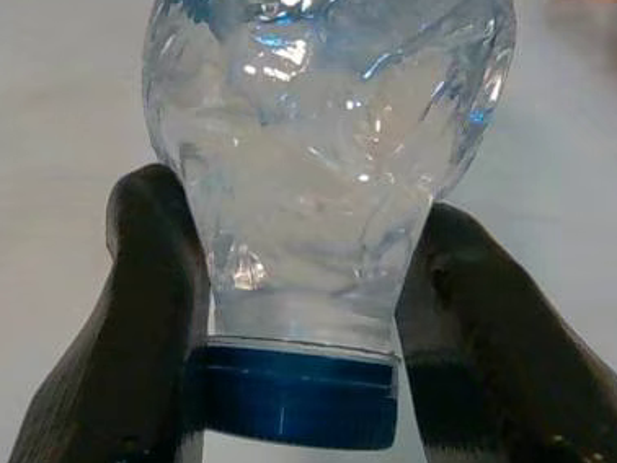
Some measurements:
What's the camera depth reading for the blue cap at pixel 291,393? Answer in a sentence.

I'd estimate 7.8 cm.

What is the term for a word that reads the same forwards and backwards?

A palindrome

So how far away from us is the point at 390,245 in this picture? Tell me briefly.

Roughly 8.8 cm.

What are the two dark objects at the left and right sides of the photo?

The gripper's fingers

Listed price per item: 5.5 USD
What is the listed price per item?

The listed price per item is 5.5 USD.

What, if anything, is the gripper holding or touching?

The gripper is holding a clear plastic bottle with a blue cap.

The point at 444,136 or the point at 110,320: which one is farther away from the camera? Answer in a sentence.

The point at 444,136 is farther.

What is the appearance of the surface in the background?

A plain, pale greyish-white surface

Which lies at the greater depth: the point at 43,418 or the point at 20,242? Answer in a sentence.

The point at 20,242 is further.

